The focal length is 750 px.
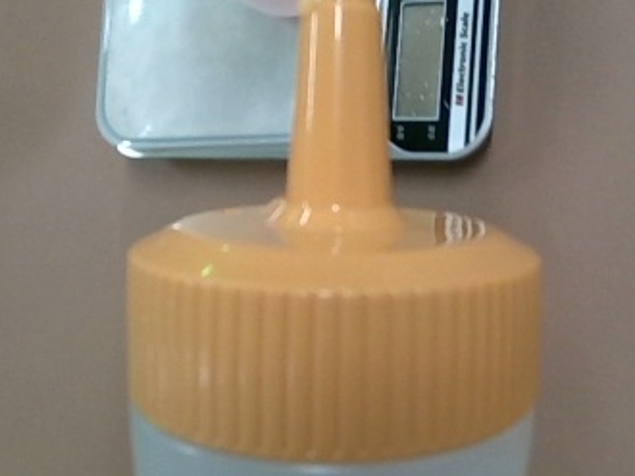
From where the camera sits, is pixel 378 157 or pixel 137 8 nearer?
pixel 378 157

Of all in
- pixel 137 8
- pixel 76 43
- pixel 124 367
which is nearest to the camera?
pixel 137 8

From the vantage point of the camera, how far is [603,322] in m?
0.304

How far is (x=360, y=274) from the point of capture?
0.076 meters

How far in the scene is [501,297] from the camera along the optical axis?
11.28 inches

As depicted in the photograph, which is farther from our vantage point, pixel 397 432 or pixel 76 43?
pixel 76 43

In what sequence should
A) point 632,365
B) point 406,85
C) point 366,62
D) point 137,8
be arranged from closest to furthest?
point 366,62 < point 632,365 < point 406,85 < point 137,8

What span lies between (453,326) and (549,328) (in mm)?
252

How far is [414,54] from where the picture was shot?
1.079ft

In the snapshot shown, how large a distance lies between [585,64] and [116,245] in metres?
0.262

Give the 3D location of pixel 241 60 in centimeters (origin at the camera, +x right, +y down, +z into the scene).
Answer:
(-3.4, -8.2, 35.1)

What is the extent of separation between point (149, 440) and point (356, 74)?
4.9 cm

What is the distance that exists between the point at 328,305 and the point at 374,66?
3.6 cm

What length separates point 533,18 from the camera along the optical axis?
0.326m

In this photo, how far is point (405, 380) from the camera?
7.4cm

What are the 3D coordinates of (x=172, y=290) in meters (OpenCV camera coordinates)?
(-0.015, 0.005, 0.080)

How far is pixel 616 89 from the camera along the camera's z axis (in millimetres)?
308

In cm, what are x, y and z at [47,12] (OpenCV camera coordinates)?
(-15.7, -13.2, 45.6)

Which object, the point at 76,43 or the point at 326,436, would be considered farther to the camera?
the point at 76,43

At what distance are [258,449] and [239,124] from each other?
285 millimetres

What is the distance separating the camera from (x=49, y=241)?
0.442 metres

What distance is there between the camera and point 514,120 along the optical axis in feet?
1.072
